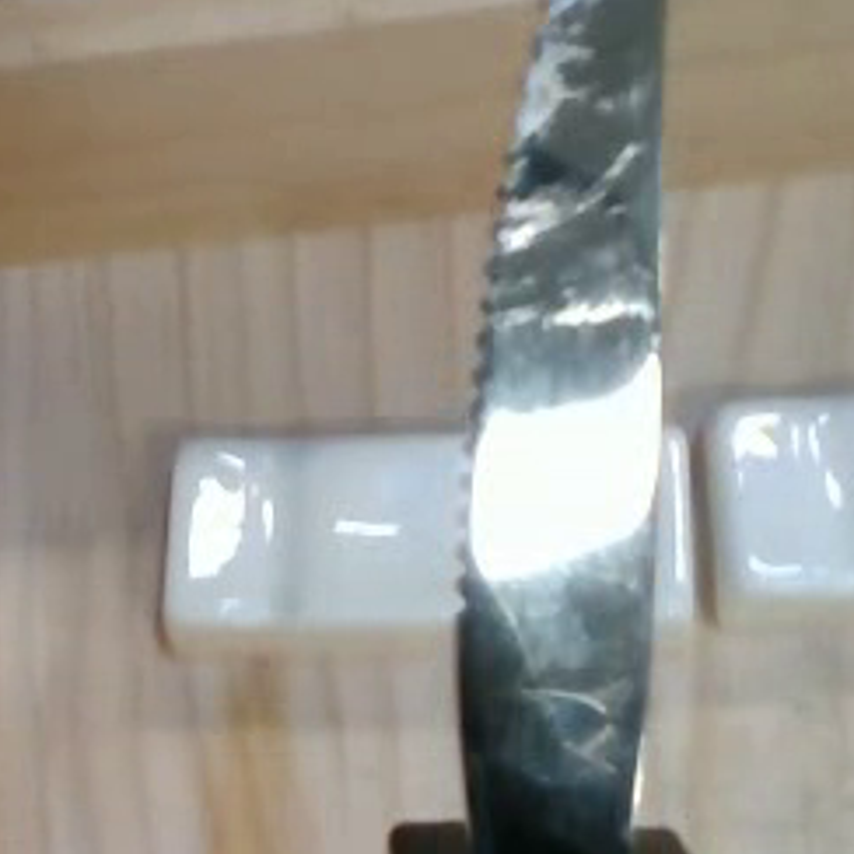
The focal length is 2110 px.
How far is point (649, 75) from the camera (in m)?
0.164
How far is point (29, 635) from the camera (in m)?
0.451
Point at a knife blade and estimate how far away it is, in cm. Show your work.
Location: (565, 428)
Endpoints: (471, 462), (656, 471)
Size in the image = √((656 − 471)² + (471 − 462)²) = 185 px
Physical size ≈ 1.4 cm
Depth = focal length × physical size / size in the image = 2110 × 1.4 / 185 = 16.0 cm
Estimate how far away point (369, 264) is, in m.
0.456
